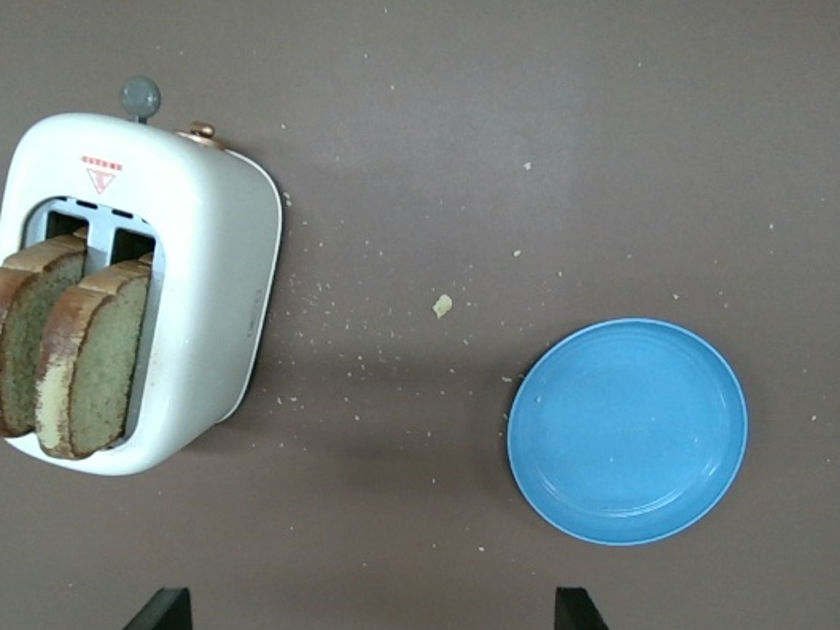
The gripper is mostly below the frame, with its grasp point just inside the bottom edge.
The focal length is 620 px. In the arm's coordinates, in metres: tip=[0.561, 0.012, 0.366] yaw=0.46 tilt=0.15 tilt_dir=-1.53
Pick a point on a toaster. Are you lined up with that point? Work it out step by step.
Toaster: at (166, 198)
Spot straight below the gripper: (429, 341)
Gap right in the picture ≈ -0.144 m
Gap up in the picture ≈ 0.115 m
Picture right, in the arm's axes = (cos(yaw), sin(yaw)) = (cos(0.46), sin(0.46)) = (0.896, 0.444)
Picture up, in the arm's axes = (-sin(yaw), cos(yaw)) = (-0.444, 0.896)
Move = gap right × picture right + gap up × picture up = -0.144 × (0.896, 0.444) + 0.115 × (-0.444, 0.896) = (-0.180, 0.039) m
Target = tip + move = (0.561, 0.012) + (-0.180, 0.039) = (0.381, 0.051) m
Length of the move = √((-0.180)² + 0.039²) = 0.184 m
Lined up (within 0.02 m)? 0.184 ≥ 0.02, so no
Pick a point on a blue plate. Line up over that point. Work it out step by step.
Blue plate: at (629, 417)
Spot straight below the gripper: (429, 341)
Gap right in the picture ≈ 0.170 m
Gap up in the picture ≈ -0.066 m
Picture right, in the arm's axes = (cos(yaw), sin(yaw)) = (cos(0.46), sin(0.46)) = (0.896, 0.444)
Picture up, in the arm's axes = (-sin(yaw), cos(yaw)) = (-0.444, 0.896)
Move = gap right × picture right + gap up × picture up = 0.170 × (0.896, 0.444) + (-0.066) × (-0.444, 0.896) = (0.182, 0.016) m
Target = tip + move = (0.561, 0.012) + (0.182, 0.016) = (0.743, 0.028) m
Length of the move = √(0.182² + 0.016²) = 0.183 m
Lined up to begin with (within 0.02 m)? 0.183 ≥ 0.02, so no
